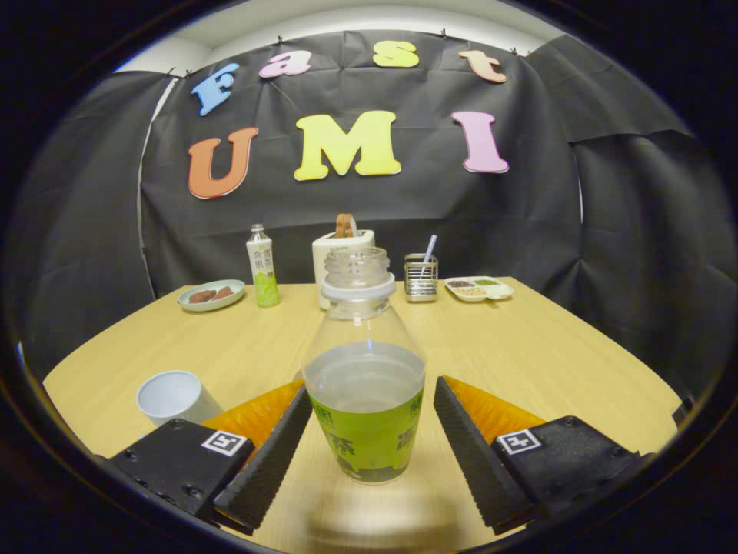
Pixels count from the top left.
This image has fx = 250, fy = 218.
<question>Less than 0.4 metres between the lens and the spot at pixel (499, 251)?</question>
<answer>No.</answer>
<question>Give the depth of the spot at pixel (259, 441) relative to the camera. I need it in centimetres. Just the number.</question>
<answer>7.4</answer>
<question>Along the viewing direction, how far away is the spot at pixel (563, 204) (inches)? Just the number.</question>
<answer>26.1</answer>
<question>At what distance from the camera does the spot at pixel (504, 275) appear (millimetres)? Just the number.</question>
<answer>778</answer>
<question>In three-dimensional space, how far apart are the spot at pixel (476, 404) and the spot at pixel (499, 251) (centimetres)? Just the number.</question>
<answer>78.2</answer>
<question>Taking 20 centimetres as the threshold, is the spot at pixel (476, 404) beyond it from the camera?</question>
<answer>No.</answer>
